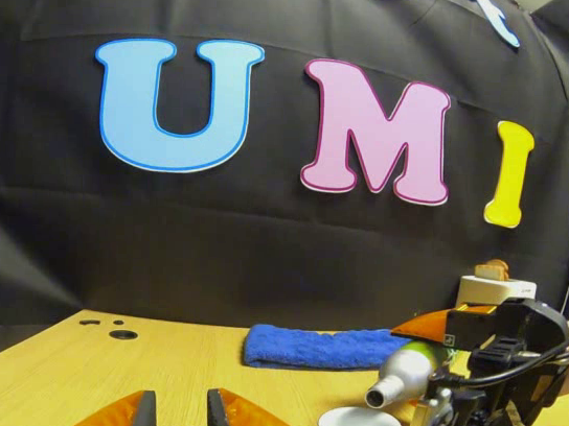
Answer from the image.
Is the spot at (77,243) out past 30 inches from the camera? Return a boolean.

false

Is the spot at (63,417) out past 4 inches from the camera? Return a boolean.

true

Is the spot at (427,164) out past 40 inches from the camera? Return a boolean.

false

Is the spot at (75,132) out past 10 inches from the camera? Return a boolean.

true

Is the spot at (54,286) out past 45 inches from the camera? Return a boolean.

false

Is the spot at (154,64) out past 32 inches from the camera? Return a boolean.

false

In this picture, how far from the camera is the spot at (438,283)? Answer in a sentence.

Relative to the camera, the spot at (438,283) sits at a depth of 31.4 inches.

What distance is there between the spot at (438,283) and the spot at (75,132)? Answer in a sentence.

As the crow flies, the spot at (438,283) to the spot at (75,132) is 36.4 inches.

